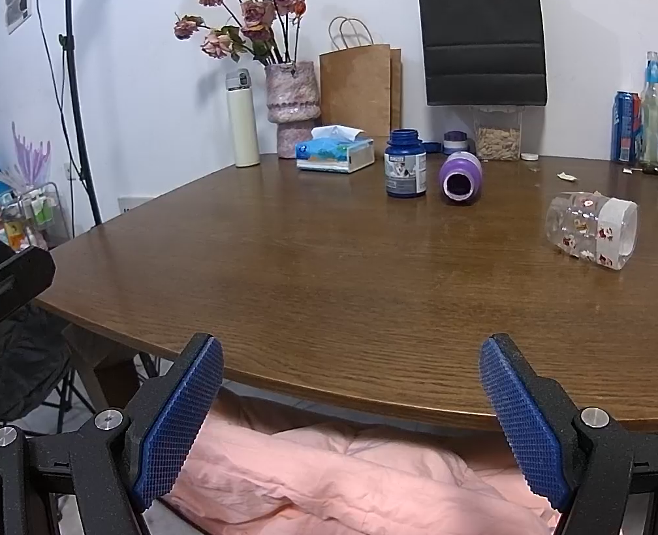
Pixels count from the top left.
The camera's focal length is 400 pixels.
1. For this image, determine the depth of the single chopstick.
Not in frame
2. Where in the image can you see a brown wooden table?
column 358, row 294
